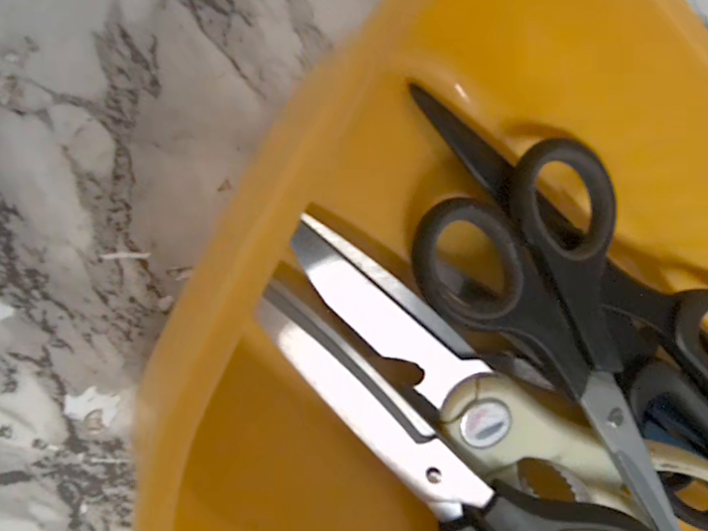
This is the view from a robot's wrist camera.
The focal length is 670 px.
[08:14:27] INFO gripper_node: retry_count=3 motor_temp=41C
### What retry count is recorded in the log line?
The recorded retry count is 3.

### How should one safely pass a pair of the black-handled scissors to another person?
Handles first, blades closed

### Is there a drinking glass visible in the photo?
No, there is not

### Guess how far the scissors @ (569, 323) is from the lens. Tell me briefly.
Estimated at 0.178 metres.

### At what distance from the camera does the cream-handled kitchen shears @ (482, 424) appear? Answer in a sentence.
The cream-handled kitchen shears @ (482, 424) sit about 0.174 metres away.

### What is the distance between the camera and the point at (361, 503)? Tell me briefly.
0.187 metres from the camera.

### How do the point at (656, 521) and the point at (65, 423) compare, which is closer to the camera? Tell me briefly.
the point at (65, 423)

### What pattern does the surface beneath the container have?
A grey and white marbled pattern

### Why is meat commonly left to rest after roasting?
Resting allows the meat to retain more of its juices when it is carved.

